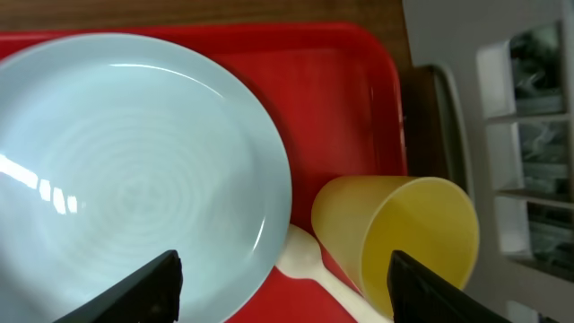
Question: How far is the red tray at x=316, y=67 displaced vertically from the end effector's aim, in the end effector frame? Answer in a sentence.
Answer: In the tool frame, the up-or-down offset from the tool line to the red tray is 4.0cm up.

Question: left or right to line up w/ the plate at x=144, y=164? Answer in a sentence.
Answer: With respect to the fingers, the plate is located on the left.

Question: if the hand moves 10cm straight ahead, does it still fall short of the red tray
(yes/no)
Answer: yes

Question: How much does the wrist need to advance for the fingertips to be even with the plate? Answer in a sentence.
Answer: The remaining forward travel before the fingers are even with the plate is 9.6cm.

Question: Could you work out how far sideways the hand needs to shift to line up with the red tray? Answer in a sentence.
Answer: The TCP must translate sideways to align with the red tray, by 2.2cm right.

